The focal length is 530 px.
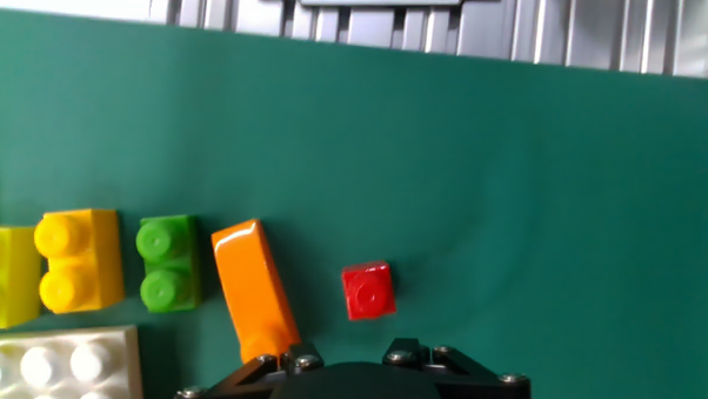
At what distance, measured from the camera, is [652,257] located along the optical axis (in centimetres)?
38.1

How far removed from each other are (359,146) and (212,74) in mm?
115

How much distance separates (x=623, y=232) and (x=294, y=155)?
0.243 meters

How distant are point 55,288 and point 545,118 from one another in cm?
34.1

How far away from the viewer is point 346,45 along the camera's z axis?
38.0 cm

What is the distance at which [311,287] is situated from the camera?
1.244 feet

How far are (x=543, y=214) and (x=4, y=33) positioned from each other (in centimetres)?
40.4

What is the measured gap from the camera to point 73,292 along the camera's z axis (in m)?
0.322

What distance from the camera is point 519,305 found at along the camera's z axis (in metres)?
0.380

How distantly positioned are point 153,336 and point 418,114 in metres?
0.245

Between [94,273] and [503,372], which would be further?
[503,372]

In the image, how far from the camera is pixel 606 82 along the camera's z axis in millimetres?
381

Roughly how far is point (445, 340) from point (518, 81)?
7.57 inches

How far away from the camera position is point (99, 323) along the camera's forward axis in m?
0.375

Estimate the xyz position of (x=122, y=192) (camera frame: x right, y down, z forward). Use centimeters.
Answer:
(-16.3, -0.5, 37.8)

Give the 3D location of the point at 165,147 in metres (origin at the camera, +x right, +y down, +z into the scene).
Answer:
(-0.133, -0.037, 0.378)

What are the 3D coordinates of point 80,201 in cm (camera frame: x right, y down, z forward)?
(-19.2, 0.2, 37.7)

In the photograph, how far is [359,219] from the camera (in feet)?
1.246

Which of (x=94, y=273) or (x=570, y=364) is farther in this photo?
(x=570, y=364)

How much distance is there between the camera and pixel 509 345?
0.380 m

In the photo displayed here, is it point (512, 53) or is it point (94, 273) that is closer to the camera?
point (94, 273)
